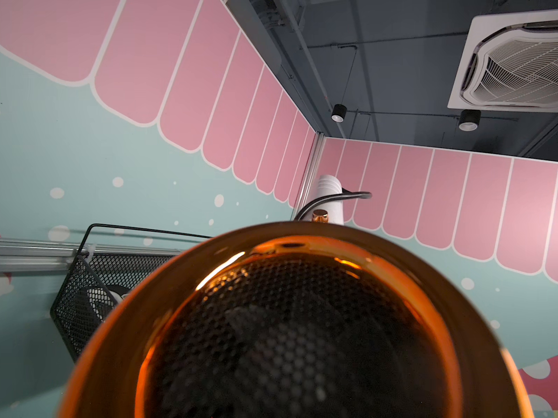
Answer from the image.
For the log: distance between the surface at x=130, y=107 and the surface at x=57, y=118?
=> Approximately 97 millimeters.
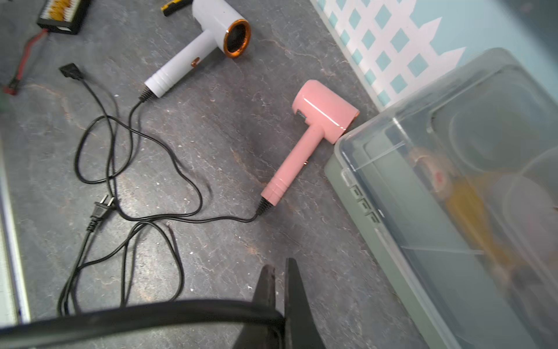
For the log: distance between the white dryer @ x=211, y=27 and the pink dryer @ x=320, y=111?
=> Approximately 268 millimeters.
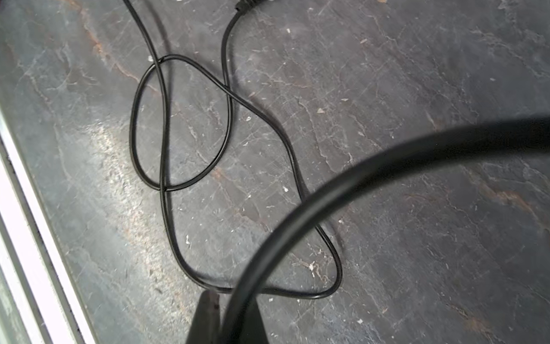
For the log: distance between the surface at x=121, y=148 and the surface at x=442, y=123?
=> Approximately 301 millimeters.
